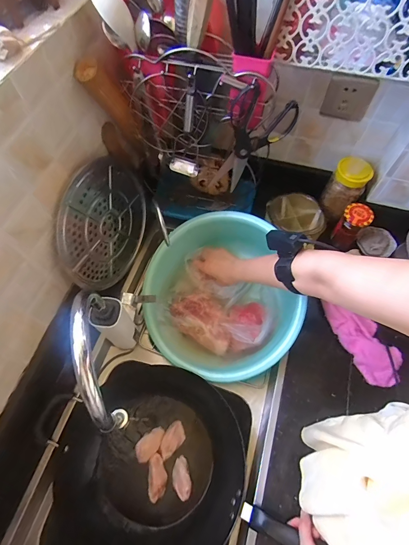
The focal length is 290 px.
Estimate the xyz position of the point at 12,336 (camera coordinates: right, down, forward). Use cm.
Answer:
(-31.8, 10.6, 48.4)

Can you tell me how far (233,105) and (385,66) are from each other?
243mm

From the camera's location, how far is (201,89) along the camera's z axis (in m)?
0.514

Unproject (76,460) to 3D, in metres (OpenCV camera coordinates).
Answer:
(-0.260, 0.384, 0.595)

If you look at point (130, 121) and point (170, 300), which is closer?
point (130, 121)

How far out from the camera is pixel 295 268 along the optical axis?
480 mm

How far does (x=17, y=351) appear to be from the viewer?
19.96 inches

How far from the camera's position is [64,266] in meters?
0.558

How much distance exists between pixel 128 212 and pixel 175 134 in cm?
21.3

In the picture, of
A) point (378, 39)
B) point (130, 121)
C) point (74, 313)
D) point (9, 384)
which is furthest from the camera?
point (130, 121)

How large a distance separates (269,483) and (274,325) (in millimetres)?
308

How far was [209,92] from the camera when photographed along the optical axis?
20.05 inches

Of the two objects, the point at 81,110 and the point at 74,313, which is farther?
the point at 81,110

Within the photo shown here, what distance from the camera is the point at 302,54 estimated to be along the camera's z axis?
47.7 cm

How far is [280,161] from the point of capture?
78.9cm

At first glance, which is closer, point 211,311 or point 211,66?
point 211,66

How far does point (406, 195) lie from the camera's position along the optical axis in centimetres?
68.7

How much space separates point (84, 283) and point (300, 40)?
0.570 m

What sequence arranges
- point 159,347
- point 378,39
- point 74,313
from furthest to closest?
point 159,347
point 378,39
point 74,313

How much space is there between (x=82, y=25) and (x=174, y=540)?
921 mm

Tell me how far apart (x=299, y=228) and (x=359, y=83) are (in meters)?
0.312

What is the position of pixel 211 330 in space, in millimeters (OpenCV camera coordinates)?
(18, 142, 713)

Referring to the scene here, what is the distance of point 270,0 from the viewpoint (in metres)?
0.458
